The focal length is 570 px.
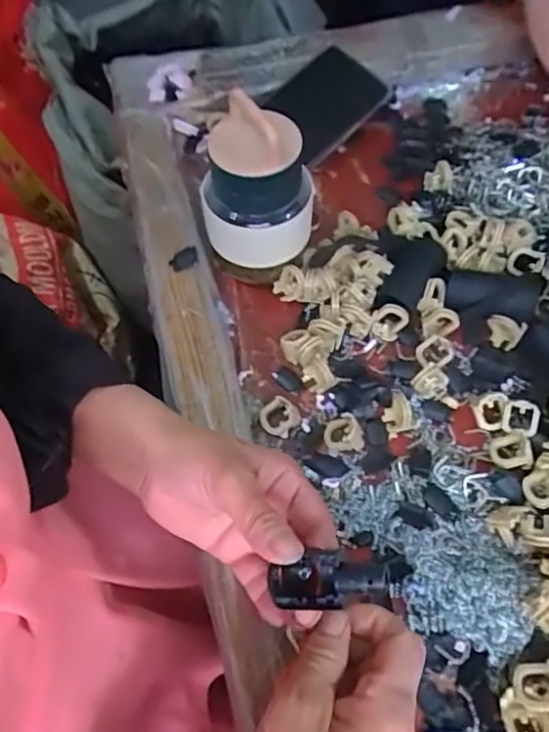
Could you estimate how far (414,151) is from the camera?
49.5 centimetres

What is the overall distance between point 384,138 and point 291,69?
105 mm

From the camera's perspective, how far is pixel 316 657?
0.820 feet

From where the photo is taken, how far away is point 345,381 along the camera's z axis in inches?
15.57

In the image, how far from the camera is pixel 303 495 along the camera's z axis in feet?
0.973

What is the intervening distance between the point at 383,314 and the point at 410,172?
167 mm

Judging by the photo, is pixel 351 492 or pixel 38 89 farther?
pixel 38 89

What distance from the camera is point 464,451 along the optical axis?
373 millimetres

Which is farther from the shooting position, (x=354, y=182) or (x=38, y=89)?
(x=38, y=89)

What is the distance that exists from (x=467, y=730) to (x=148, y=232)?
391 mm

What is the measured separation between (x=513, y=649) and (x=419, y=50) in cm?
50.5

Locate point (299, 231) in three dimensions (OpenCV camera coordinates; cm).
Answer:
(1.8, -9.7, 40.7)

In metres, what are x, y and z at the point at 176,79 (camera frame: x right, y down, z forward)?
(-0.093, -0.272, 0.538)

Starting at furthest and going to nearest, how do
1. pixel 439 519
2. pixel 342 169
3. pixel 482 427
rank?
pixel 342 169 > pixel 482 427 > pixel 439 519

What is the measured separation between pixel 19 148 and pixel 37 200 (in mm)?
93

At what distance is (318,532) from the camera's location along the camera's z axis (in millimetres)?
289

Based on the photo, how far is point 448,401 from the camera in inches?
15.25

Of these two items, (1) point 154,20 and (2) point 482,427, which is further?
(1) point 154,20

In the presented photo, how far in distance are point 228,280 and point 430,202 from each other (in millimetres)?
177

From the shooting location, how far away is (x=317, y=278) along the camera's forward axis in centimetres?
41.8

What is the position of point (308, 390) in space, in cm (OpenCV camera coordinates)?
(2.4, 1.7, 39.8)

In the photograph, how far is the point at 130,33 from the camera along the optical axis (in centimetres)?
93.9

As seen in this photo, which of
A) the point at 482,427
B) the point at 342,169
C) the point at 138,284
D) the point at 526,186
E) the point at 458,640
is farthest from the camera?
the point at 138,284
